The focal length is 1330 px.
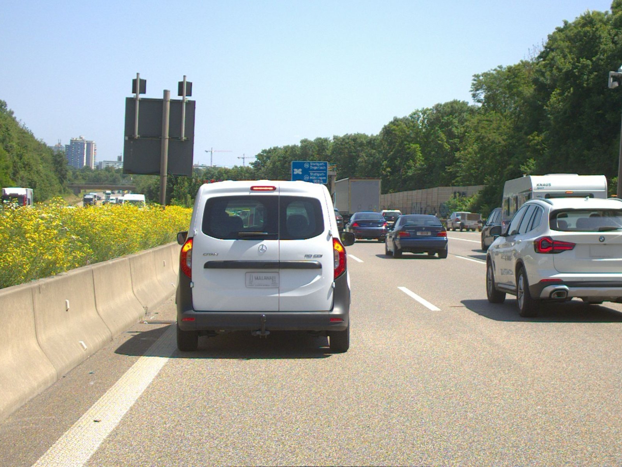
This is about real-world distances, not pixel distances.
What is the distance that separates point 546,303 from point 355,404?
7.93 metres

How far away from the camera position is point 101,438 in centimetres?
875

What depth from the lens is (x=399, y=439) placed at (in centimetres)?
881

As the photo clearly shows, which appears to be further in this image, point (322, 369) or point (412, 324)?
point (412, 324)

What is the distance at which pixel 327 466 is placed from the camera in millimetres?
7960

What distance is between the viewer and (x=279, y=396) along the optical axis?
35.5 ft

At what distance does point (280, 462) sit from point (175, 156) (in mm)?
26988

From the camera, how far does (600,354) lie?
1407 cm

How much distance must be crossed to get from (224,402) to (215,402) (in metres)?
0.14

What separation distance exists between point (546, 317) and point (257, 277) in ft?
21.0

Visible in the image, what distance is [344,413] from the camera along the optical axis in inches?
393

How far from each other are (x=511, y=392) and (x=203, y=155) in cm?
2439

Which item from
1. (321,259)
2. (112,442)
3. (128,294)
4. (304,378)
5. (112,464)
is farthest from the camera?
(128,294)

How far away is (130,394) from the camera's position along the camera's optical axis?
10.8m

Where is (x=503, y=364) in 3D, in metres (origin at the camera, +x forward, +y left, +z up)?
(13.08, -1.89, -1.28)

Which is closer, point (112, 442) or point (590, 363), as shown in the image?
point (112, 442)

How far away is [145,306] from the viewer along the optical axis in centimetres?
1749

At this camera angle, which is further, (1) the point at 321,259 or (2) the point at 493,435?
(1) the point at 321,259

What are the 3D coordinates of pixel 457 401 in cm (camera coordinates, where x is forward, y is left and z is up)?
(1060, -117, -132)

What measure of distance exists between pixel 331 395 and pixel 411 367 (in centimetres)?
199

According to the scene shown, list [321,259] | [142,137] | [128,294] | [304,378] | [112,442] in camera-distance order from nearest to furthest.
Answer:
[112,442] → [304,378] → [321,259] → [128,294] → [142,137]

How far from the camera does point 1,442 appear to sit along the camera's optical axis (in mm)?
8440

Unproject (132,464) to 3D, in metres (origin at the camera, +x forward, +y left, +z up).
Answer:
(7.88, 1.06, -1.35)
